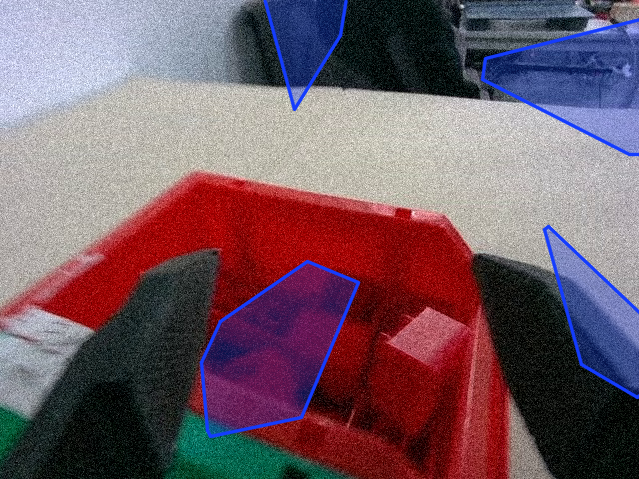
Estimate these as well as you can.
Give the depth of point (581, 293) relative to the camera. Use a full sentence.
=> Point (581, 293) has a depth from the camera of 7.2cm.
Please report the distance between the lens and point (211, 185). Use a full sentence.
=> The distance between the camera and point (211, 185) comes out to 22.7cm.
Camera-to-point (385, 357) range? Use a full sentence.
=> As far as I can tell, point (385, 357) is 16.2cm from the camera.
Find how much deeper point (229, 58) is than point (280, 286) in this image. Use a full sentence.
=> Seen from the camera, point (229, 58) lies further off than point (280, 286) by about 64.5cm.
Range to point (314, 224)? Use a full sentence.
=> The distance from the camera to point (314, 224) is 21.2cm.
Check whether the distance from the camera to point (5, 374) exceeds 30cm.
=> no
